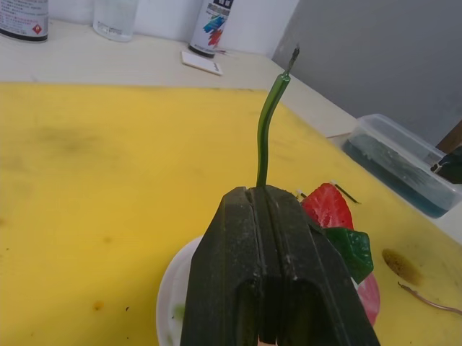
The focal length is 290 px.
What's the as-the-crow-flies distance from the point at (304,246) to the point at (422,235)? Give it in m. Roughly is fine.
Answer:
0.37m.
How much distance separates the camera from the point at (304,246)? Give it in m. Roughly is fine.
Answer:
0.06m.
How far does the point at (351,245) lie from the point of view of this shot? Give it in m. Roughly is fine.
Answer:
0.12m.
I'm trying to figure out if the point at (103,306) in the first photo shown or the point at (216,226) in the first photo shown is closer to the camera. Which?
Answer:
The point at (216,226) in the first photo shown.
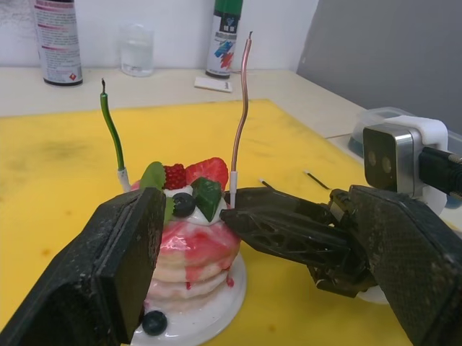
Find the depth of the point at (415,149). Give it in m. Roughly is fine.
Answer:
0.15m.
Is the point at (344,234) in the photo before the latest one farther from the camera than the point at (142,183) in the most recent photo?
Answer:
No.
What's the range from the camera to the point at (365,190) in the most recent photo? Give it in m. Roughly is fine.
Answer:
0.09m.
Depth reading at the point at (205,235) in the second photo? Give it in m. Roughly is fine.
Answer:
0.16m.
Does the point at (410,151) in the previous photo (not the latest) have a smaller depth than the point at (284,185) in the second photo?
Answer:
No.
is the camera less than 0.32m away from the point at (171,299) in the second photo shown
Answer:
Yes.
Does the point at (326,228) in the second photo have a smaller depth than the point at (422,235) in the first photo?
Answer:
Yes.
